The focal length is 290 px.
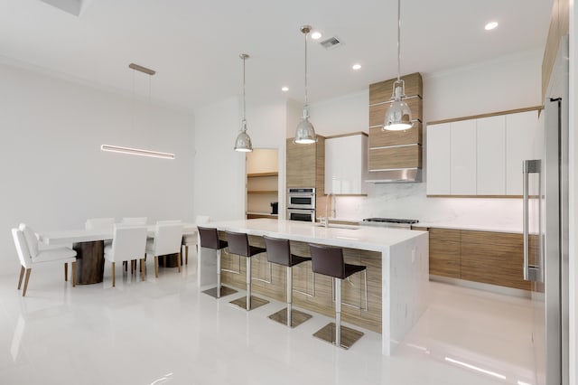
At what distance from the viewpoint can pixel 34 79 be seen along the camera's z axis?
4809mm

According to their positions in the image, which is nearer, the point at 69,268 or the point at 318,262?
the point at 318,262

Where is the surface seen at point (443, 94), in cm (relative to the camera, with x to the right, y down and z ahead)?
(256, -162, 473)

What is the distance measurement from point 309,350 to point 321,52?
3751mm

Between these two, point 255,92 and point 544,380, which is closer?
point 544,380

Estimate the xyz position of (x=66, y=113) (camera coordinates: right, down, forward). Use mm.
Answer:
(-4022, -1428, 5164)

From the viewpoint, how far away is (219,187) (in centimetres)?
659

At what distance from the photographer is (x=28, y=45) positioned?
401cm

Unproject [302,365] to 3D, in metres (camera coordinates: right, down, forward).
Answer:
(0.11, 1.37, 2.27)

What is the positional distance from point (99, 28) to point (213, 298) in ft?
12.0

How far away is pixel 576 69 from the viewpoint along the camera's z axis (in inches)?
37.9

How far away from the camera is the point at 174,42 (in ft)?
12.7

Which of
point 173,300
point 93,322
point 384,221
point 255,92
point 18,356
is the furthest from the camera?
point 255,92

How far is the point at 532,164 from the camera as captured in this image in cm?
178

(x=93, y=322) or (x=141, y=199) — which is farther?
(x=141, y=199)

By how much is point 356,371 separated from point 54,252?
4198 mm

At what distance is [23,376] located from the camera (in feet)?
6.83

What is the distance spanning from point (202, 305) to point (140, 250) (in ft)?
5.25

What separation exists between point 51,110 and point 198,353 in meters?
5.09

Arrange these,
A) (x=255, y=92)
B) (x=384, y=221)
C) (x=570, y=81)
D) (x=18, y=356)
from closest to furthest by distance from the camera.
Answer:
1. (x=570, y=81)
2. (x=18, y=356)
3. (x=384, y=221)
4. (x=255, y=92)

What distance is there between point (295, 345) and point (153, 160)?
5380 millimetres

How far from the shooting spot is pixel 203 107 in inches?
274

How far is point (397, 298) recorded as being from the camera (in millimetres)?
2578
